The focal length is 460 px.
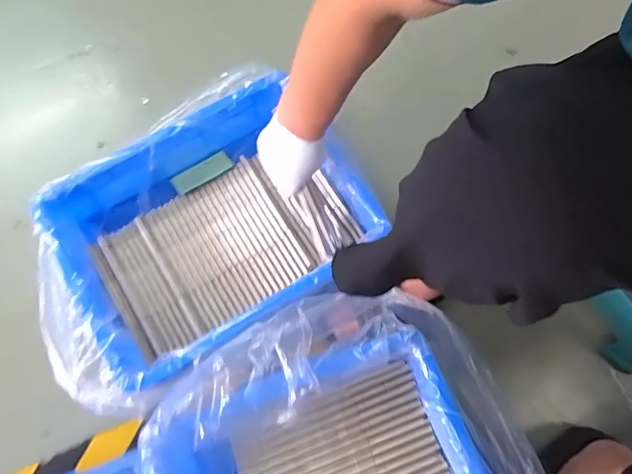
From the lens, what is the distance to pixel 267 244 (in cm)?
68.5

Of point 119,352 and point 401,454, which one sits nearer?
point 401,454

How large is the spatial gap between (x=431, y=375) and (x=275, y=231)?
0.317 m

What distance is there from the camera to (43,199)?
2.034ft

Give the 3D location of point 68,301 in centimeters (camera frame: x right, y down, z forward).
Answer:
(-31.2, 8.1, 57.7)

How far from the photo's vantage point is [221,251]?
26.78 inches

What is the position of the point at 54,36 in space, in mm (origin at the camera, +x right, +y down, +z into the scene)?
(-729, -557, 1274)

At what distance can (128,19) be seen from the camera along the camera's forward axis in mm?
1349

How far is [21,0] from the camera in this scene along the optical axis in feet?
3.889

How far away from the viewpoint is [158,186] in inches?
29.23

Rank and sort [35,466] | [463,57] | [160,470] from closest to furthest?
[160,470]
[35,466]
[463,57]

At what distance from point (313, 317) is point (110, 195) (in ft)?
1.240

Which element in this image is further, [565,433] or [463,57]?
[463,57]

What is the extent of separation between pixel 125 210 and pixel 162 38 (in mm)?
1002

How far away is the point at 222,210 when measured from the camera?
2.288 ft

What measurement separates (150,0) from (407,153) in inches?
39.25

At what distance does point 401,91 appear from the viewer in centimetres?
73.8

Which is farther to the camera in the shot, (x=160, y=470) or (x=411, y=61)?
(x=411, y=61)

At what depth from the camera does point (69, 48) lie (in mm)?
1289

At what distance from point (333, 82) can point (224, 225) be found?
1.048 ft

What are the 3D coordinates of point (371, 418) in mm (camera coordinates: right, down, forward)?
(62, 201, 511)

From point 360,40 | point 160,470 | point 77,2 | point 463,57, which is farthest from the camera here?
point 77,2

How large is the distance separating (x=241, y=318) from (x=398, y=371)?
0.686ft
